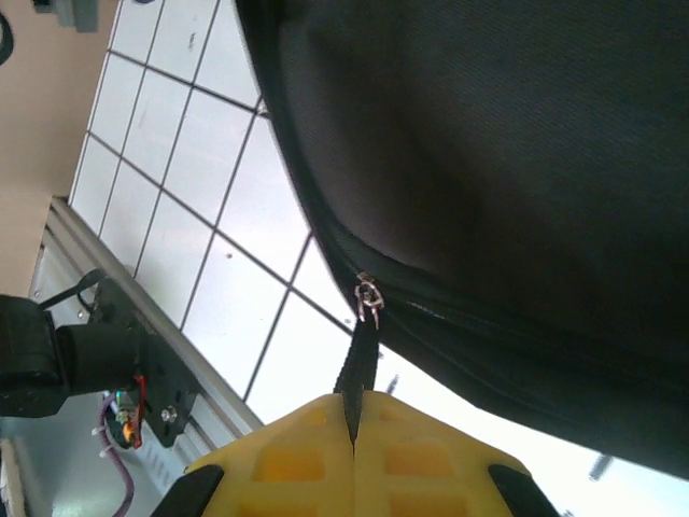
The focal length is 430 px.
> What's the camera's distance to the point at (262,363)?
The distance between the camera and the point at (262,363) comes out to 31.0cm.
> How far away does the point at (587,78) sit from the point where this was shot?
Relative to the camera, the point at (587,78) sits at a depth of 14.5cm.
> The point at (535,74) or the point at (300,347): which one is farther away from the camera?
Out of the point at (535,74) and the point at (300,347), the one further from the camera is the point at (300,347).
